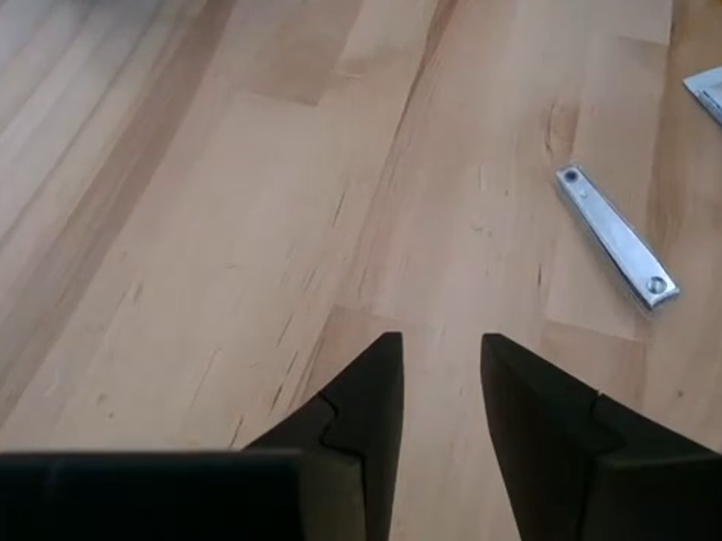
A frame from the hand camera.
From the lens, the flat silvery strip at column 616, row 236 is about 21.7 cm away.
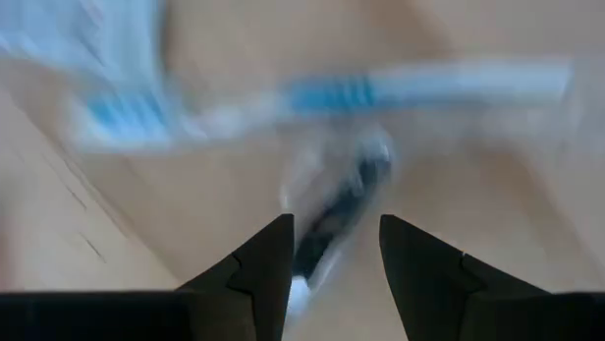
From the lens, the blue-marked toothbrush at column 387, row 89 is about 10.9 cm away.
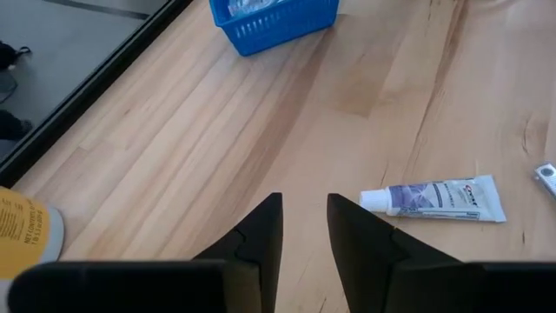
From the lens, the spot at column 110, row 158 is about 31.3 cm away.
